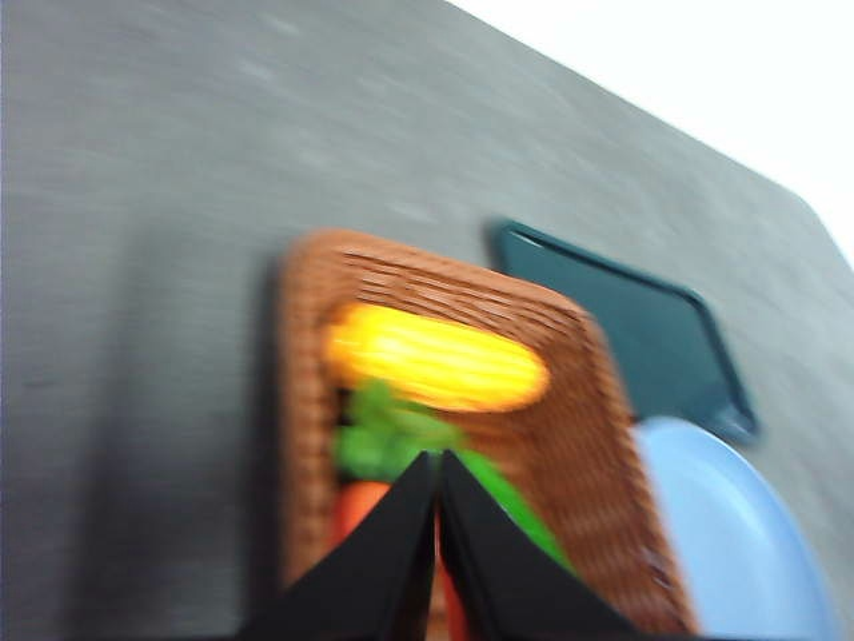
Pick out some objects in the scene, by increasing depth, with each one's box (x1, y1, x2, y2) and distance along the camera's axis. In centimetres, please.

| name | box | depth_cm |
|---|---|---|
| green toy vegetable | [334, 379, 574, 572] | 25.4 |
| yellow toy corn | [326, 303, 548, 411] | 29.3 |
| brown basket | [279, 230, 697, 633] | 34.5 |
| light blue plate | [636, 418, 841, 641] | 42.7 |
| dark green tray | [495, 222, 758, 442] | 53.5 |

